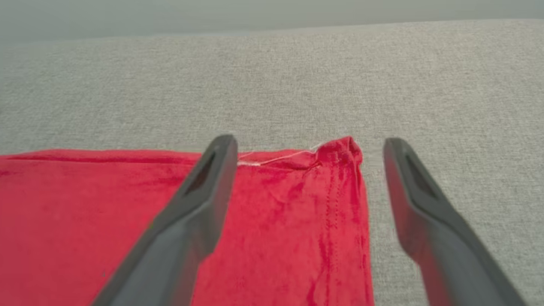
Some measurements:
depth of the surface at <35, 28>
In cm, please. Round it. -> 65 cm, roughly.
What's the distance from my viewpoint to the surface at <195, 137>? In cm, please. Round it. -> Approximately 26 cm.
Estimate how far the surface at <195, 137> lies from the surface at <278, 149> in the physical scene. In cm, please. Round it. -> They're about 6 cm apart.
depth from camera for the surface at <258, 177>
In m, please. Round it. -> It's 0.23 m away.
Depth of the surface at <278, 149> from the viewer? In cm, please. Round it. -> Around 24 cm.
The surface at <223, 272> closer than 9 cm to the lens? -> No
